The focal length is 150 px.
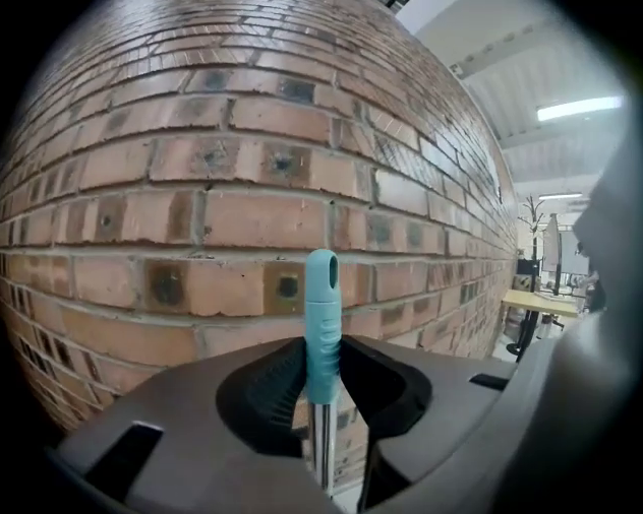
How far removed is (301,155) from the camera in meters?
0.142

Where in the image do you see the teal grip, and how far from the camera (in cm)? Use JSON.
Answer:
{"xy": [323, 314], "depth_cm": 9.0}

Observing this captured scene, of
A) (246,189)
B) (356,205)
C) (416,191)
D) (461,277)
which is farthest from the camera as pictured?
(461,277)

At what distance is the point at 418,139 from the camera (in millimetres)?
218

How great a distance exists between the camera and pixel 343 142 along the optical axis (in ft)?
0.522

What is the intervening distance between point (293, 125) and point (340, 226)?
124 mm

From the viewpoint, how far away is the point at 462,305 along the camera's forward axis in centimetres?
30.4

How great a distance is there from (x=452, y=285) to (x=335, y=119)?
0.370 meters

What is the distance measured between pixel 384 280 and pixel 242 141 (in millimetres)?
221

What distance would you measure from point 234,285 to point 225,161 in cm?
11.5

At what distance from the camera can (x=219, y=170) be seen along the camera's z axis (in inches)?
4.48

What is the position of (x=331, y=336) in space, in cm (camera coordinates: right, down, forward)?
(0.6, 5.1, 9.0)

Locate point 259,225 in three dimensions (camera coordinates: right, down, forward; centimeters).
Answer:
(-5.5, -2.9, 13.0)

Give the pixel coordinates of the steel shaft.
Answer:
(323,445)

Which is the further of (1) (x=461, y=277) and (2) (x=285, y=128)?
(1) (x=461, y=277)

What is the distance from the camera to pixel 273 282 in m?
0.134

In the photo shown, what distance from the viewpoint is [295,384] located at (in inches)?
3.02

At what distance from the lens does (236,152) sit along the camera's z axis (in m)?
0.118

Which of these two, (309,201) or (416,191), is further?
(416,191)
